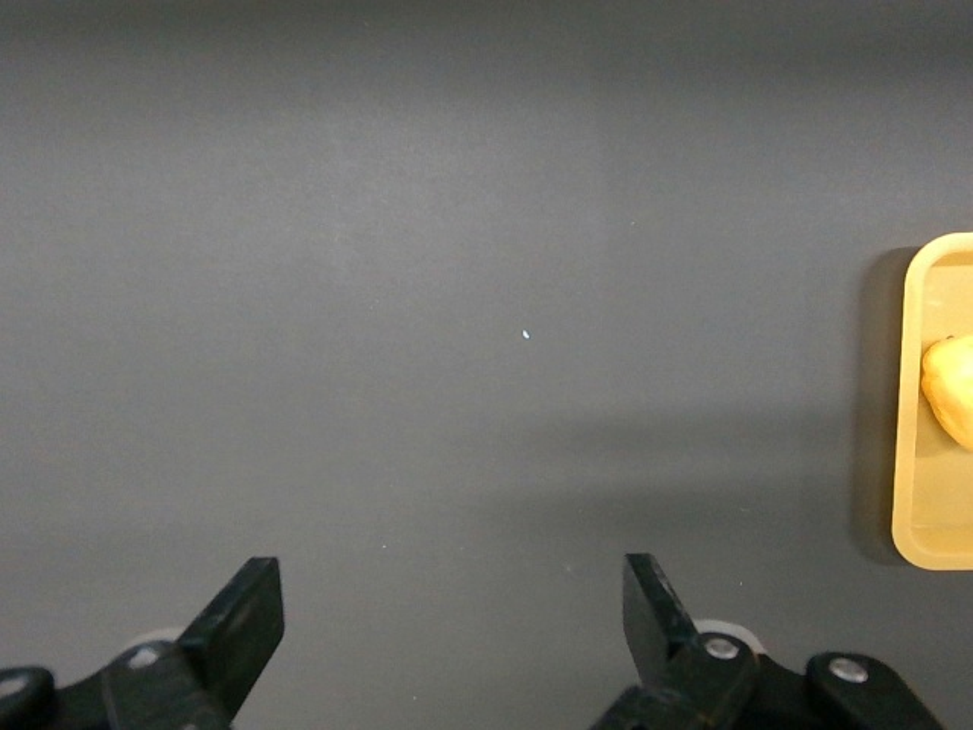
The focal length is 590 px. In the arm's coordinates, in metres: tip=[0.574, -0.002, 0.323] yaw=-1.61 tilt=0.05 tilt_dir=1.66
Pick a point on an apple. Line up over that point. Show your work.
Apple: pixel (947, 361)
Spot straight below the gripper: (497, 410)
Offset right in the image ≈ 0.334 m
Offset up in the image ≈ 0.037 m
Image right, in the arm's axes = (cos(yaw), sin(yaw)) = (cos(-1.61), sin(-1.61)) = (-0.039, -0.999)
Image up, in the arm's axes = (-sin(yaw), cos(yaw)) = (0.999, -0.039)
Move = offset right * image right + offset up * image up = 0.334 * (-0.039, -0.999) + 0.037 * (0.999, -0.039) = (0.024, -0.335) m
New position = tip + move = (0.574, -0.002) + (0.024, -0.335) = (0.598, -0.337) m
Length of the move = sqrt(0.024^2 + (-0.335)^2) = 0.336 m
Lined up already (within 0.02 m)? 0.336 >= 0.02, so no
